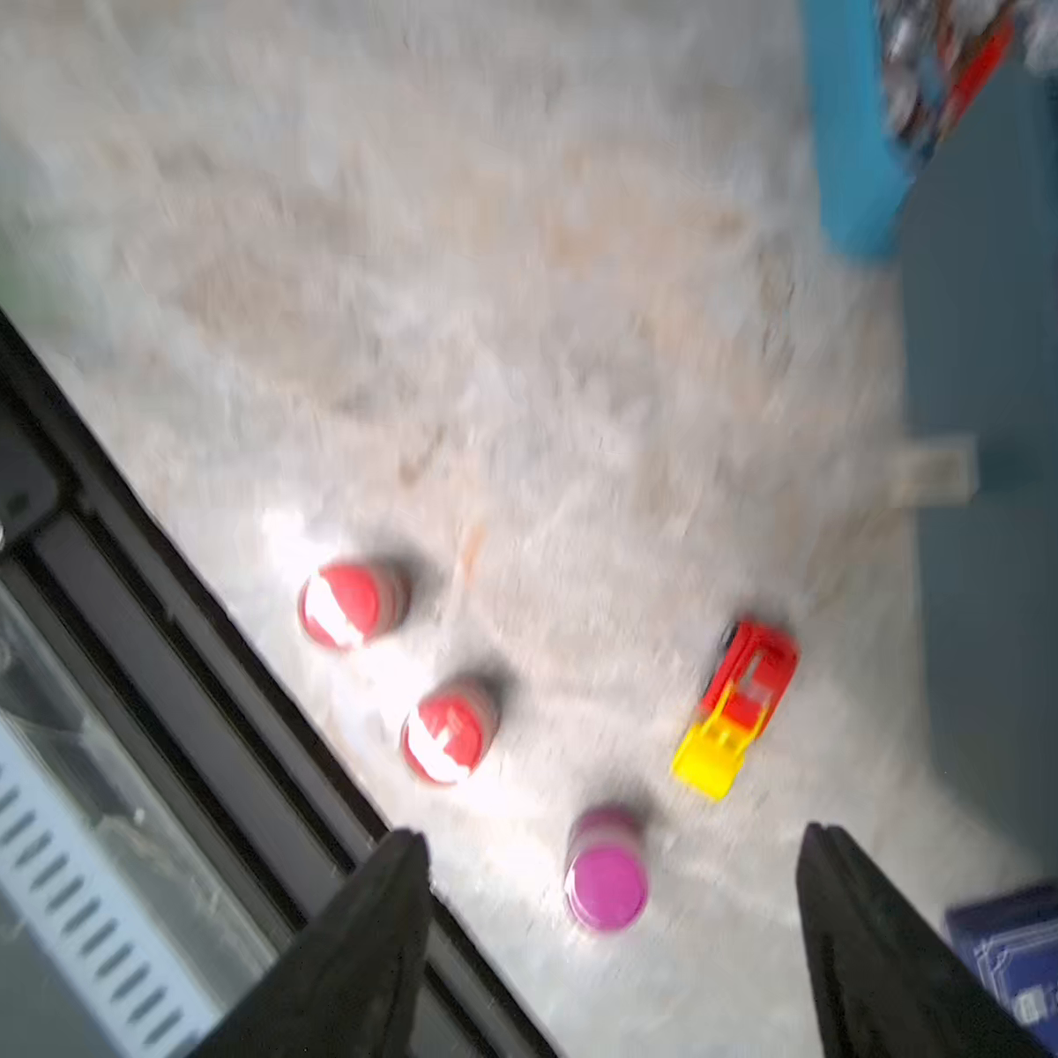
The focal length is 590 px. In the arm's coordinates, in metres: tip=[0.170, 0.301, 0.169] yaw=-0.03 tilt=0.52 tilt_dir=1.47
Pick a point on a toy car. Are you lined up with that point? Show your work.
Toy car: at (759, 663)
Where the gripper would land: (588, 667)
Offset right in the picture ≈ 0.070 m
Offset up in the picture ≈ 0.006 m
Picture right, in the arm's axes = (cos(yaw), sin(yaw)) = (cos(-0.03), sin(-0.03)) = (1.000, -0.030)
Picture up, in the arm's axes = (-sin(yaw), cos(yaw)) = (0.030, 1.000)
Move = offset right × picture right + offset up × picture up = 0.070 × (1.000, -0.030) + 0.006 × (0.030, 1.000) = (0.070, 0.004) m
New position = tip + move = (0.170, 0.301) + (0.070, 0.004) = (0.240, 0.305) m
Distance to move = √(0.070² + 0.004²) = 0.070 m
Lined up (within 0.02 m)? 0.070 ≥ 0.02, so no
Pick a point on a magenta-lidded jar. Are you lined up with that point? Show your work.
Magenta-lidded jar: at (606, 883)
Where the gripper would land: (588, 667)
Offset right in the picture ≈ 0.007 m
Offset up in the picture ≈ -0.071 m
Picture right, in the arm's axes = (cos(yaw), sin(yaw)) = (cos(-0.03), sin(-0.03)) = (1.000, -0.030)
Picture up, in the arm's axes = (-sin(yaw), cos(yaw)) = (0.030, 1.000)
Move = offset right × picture right + offset up × picture up = 0.007 × (1.000, -0.030) + (-0.071) × (0.030, 1.000) = (0.005, -0.071) m
New position = tip + move = (0.170, 0.301) + (0.005, -0.071) = (0.175, 0.230) m
Distance to move = √(0.005² + (-0.071)²) = 0.071 m
Lined up (within 0.02 m)? 0.071 ≥ 0.02, so no
